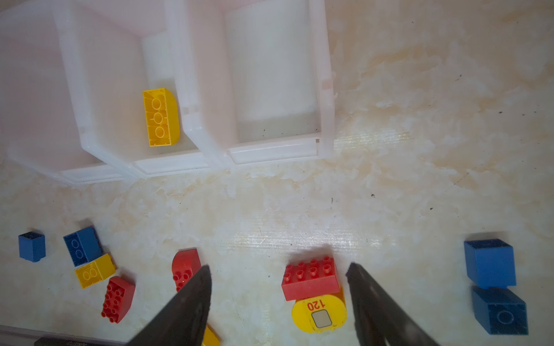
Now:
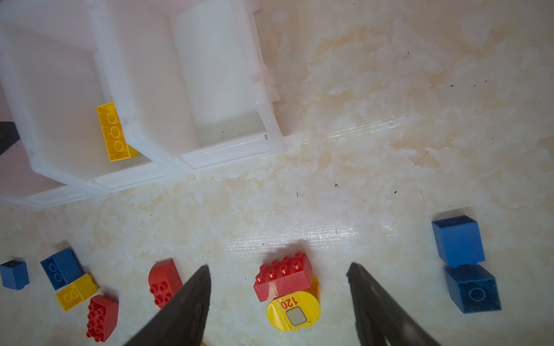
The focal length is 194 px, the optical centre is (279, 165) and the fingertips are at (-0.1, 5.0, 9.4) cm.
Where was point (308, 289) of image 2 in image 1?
[337, 294]
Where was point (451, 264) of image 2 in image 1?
[481, 285]
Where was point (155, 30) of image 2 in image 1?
[215, 24]
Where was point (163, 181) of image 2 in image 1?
[198, 171]
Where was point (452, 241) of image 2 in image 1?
[486, 262]
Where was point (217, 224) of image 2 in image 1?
[247, 219]
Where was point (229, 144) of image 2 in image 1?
[279, 144]
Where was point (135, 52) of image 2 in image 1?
[201, 44]
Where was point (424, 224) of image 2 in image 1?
[456, 243]
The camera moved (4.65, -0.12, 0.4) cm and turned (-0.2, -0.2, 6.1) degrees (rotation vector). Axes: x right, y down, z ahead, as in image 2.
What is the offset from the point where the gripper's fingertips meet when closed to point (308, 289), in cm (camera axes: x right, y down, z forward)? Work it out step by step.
In image 1: (337, 294)
Lens distortion: small
With the camera's turn undone = (337, 294) rotated by (0.2, 0.2, -6.1) degrees = (351, 286)
Shift in x = 351 - 308 = 43 px
Pixels from centre = 351 - 279 = 72 px
Depth = (focal length × move right - pixels from centre × move ahead) / shift = (194 × 4.65 - 72 × 0.4) / 43 = (902.1 - 28.8) / 43 = 873.3 / 43 = 20.3 cm
Right of the camera ≈ 3.1 cm
Down from the camera ≈ 12.2 cm
From the fingertips = (right, down, depth) - fingertips = (3.1, 12.2, 20.3) - (-0.1, 5.0, 9.4) = (3.2, 7.2, 10.9) cm
Would the fingertips close on that exact spot? no
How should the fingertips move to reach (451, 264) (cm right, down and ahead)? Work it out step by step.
In image 1: (481, 285)
Lens distortion: small
With the camera's turn undone = (481, 285) rotated by (0.2, 0.2, -6.1) degrees = (494, 262)
Shift in x = 494 - 451 = 43 px
Pixels from centre = 494 - 279 = 215 px
Depth = (focal length × move right - pixels from centre × move ahead) / shift = (194 × 4.65 - 215 × 0.4) / 43 = (902.1 - 86) / 43 = 816.1 / 43 = 19.0 cm
Right of the camera ≈ 16.9 cm
Down from the camera ≈ 9.1 cm
From the fingertips = (right, down, depth) - fingertips = (16.9, 9.1, 19.0) - (-0.1, 5.0, 9.4) = (17.0, 4.1, 9.6) cm
Would the fingertips close on that exact spot? no
